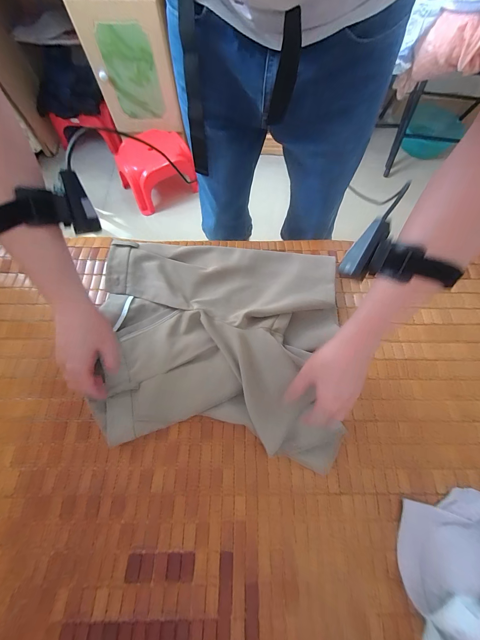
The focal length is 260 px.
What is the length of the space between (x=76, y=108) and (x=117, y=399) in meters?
1.45

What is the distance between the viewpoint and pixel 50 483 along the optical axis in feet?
1.24

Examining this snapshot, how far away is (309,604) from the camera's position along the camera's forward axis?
336 millimetres

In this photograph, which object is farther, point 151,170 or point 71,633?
point 151,170

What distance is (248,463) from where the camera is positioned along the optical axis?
395 millimetres

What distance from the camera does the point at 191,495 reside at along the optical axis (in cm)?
37.9

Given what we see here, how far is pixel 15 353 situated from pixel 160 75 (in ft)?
3.74

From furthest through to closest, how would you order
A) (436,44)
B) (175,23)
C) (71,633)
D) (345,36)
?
(436,44) → (175,23) → (345,36) → (71,633)

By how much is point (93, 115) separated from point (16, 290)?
1208 mm

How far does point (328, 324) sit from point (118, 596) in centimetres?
49.0

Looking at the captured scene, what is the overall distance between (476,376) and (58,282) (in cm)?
65.8

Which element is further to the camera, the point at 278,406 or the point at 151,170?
the point at 151,170

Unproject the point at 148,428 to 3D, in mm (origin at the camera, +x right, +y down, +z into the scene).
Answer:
(-140, 165, 388)

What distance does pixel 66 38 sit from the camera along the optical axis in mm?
1024

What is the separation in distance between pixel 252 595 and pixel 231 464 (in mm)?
154

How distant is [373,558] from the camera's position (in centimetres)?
35.5

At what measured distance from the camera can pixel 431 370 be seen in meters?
0.45

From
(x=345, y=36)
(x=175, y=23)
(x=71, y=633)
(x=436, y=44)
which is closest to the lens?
(x=71, y=633)

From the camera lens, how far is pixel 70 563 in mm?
344

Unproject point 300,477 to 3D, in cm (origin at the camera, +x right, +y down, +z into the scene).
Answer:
(9.2, 24.0, 38.9)

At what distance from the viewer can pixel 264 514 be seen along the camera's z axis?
37.0cm

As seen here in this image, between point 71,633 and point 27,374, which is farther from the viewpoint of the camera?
point 27,374

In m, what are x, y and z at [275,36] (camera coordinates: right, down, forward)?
(0.051, -0.404, 0.364)
